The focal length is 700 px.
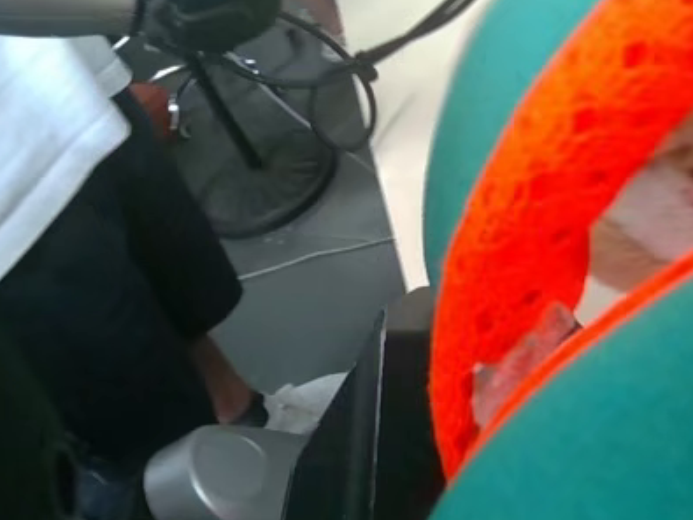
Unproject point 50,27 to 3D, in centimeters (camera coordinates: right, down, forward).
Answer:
(-13.2, -10.4, 32.3)

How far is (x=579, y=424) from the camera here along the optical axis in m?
0.052

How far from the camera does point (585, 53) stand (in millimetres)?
63

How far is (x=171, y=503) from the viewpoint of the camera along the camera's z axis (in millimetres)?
428

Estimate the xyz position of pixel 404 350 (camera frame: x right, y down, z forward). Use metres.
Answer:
(0.006, 0.010, 0.073)

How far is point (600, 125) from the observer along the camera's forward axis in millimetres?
65

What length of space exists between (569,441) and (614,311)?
0.011 meters

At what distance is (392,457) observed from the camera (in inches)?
2.57

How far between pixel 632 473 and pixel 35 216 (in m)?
0.598

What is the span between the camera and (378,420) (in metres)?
0.067

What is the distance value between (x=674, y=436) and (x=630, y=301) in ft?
0.036

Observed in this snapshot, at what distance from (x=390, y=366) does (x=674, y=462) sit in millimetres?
31

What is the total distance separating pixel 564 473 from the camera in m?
0.051

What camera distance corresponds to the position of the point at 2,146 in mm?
562

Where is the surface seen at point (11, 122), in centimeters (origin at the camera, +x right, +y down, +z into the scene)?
(-25.8, -10.7, 56.4)

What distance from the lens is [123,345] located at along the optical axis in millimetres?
707
